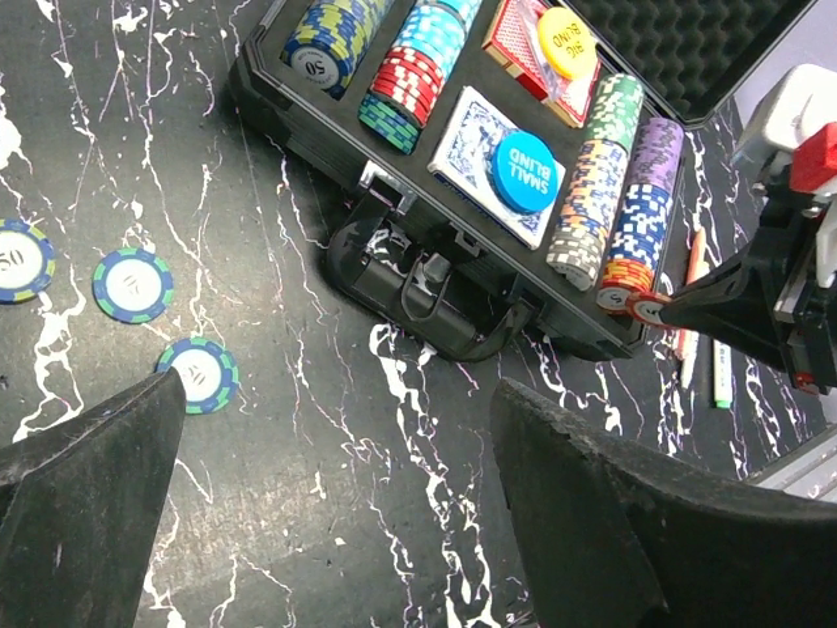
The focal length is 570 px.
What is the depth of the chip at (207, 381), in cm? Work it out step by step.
Actual size ≈ 4.2 cm
Edges: (178, 341), (224, 405)
Size in pixels = √((224 - 178)² + (405 - 341)²) = 79 px
Distance from the camera = focal length · actual size / size in pixels = 570 · 4.2 / 79 = 30.3 cm
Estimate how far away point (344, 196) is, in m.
0.36
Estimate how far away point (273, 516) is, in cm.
31.2
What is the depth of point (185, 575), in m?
0.29
